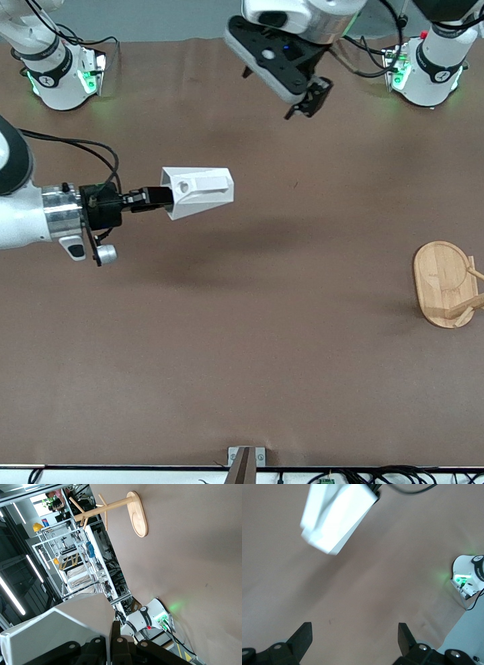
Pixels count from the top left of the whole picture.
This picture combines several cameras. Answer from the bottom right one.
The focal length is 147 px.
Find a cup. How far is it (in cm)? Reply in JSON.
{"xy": [337, 518], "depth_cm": 25.3}
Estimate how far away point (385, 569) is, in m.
0.66
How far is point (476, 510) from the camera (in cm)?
80.3
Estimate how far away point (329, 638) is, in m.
0.60
